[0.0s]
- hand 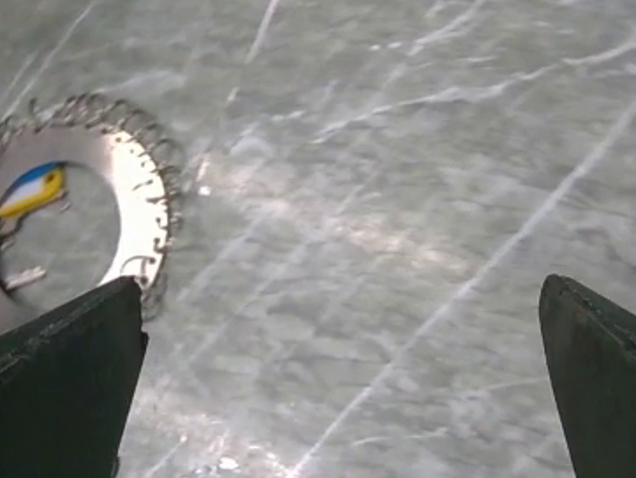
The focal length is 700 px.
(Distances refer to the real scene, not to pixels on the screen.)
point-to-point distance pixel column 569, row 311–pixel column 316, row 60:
27.8cm
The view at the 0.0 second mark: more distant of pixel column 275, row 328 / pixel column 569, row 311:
pixel column 275, row 328
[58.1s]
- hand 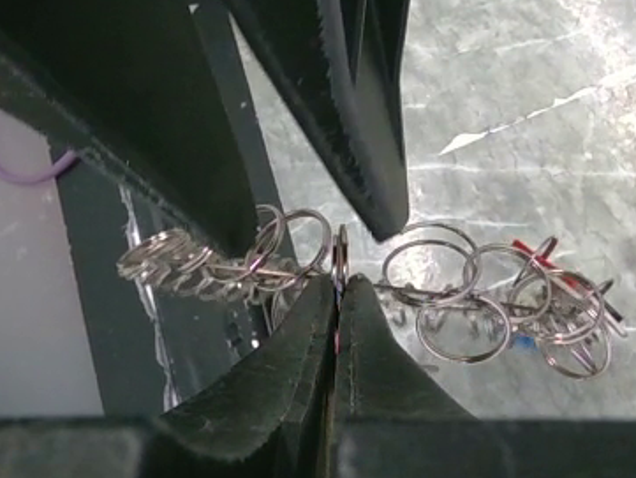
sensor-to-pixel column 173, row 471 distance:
4.0cm
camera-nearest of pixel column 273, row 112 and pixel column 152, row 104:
pixel column 152, row 104
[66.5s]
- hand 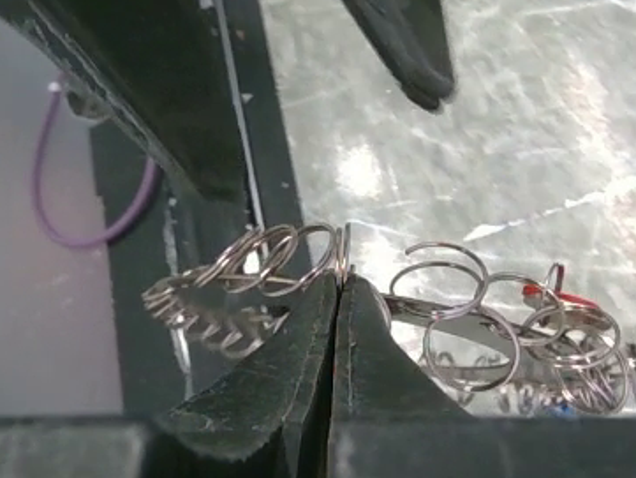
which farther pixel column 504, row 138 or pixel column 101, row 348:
pixel column 101, row 348
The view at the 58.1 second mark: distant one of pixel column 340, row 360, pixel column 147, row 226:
pixel column 147, row 226
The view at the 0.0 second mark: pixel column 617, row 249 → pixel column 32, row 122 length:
34.4cm
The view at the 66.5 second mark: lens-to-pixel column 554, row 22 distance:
45.0cm
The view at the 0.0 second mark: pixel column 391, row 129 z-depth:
35.7cm
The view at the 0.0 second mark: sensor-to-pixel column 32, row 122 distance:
43.2cm
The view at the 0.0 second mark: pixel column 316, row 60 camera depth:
37.8cm
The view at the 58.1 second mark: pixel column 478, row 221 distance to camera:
37.0cm
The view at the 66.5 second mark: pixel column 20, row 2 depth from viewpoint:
11.3cm
